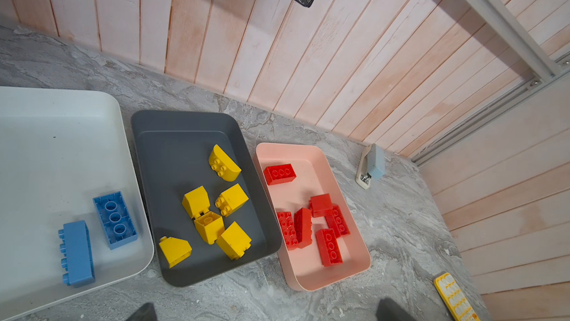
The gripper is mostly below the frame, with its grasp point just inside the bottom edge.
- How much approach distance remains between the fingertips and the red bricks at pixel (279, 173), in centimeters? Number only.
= 35.6
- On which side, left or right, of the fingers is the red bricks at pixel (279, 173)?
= right
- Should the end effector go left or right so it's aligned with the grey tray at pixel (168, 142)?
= left
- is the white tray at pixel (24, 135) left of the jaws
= Yes
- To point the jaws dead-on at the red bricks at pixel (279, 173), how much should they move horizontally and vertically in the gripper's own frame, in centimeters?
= right 3.1; down 9.6
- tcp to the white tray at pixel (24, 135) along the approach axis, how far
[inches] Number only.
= 9.6
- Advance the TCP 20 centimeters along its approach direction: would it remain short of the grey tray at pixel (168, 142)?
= Yes
